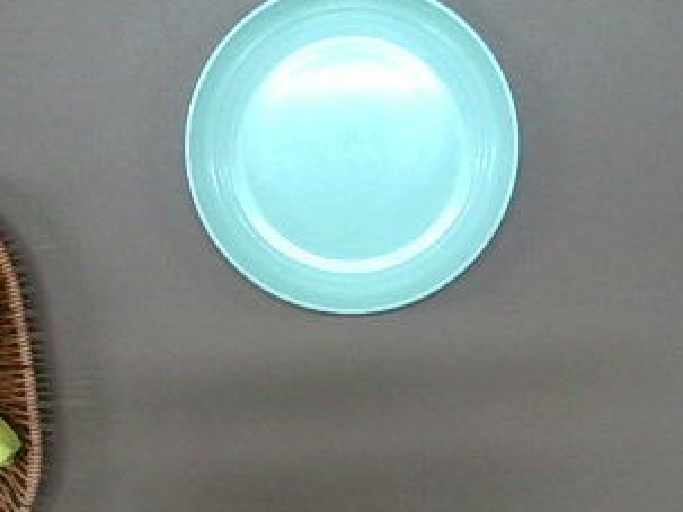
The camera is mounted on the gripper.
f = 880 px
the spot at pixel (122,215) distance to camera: 55.1 centimetres.
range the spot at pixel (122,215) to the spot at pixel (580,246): 28.8 centimetres.
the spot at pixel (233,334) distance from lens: 55.7 centimetres.
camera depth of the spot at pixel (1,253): 51.9 centimetres.
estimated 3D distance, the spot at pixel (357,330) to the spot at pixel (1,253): 22.3 centimetres.
